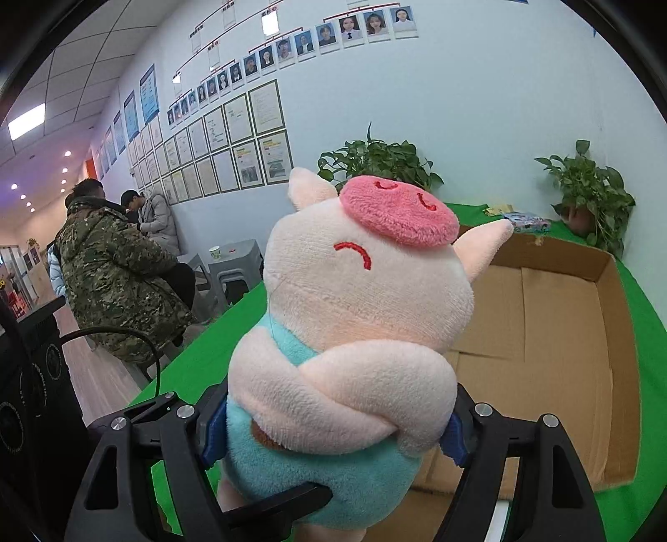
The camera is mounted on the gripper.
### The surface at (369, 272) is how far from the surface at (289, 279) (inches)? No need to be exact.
1 inch

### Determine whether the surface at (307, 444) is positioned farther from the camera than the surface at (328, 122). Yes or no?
no

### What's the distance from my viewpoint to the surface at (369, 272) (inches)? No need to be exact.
3 inches

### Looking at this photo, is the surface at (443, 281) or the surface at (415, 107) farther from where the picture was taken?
the surface at (415, 107)

